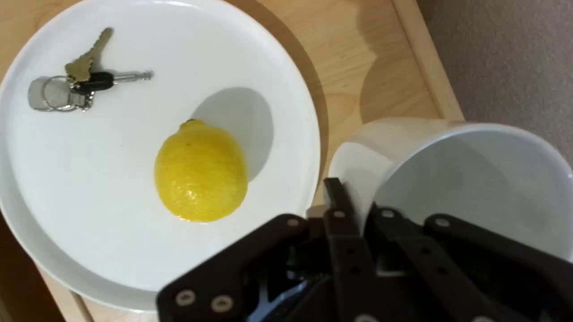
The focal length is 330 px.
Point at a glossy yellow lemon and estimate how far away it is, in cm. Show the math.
Location: (202, 172)
Endpoints: (183, 219), (220, 128)
Size in pixels = sqrt((220 - 183)^2 + (219 - 128)^2) = 98 px
Actual size ≈ 6.9 cm
Depth = focal length * actual size / size in pixels = 330 * 6.9 / 98 = 23.2 cm
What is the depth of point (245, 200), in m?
0.284
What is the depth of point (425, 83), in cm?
27.8
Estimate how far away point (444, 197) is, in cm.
19.3
